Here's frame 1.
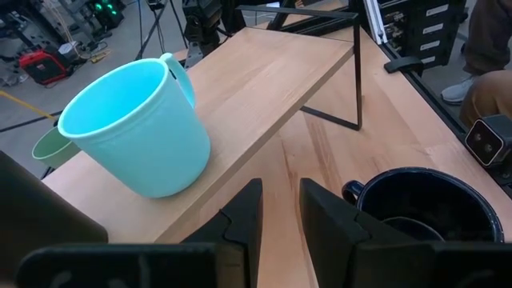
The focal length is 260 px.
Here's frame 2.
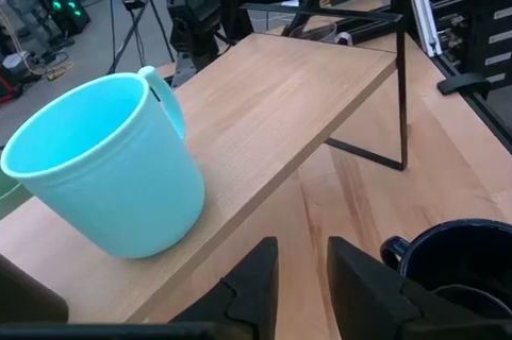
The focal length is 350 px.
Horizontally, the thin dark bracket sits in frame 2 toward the right.
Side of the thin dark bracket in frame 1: right.
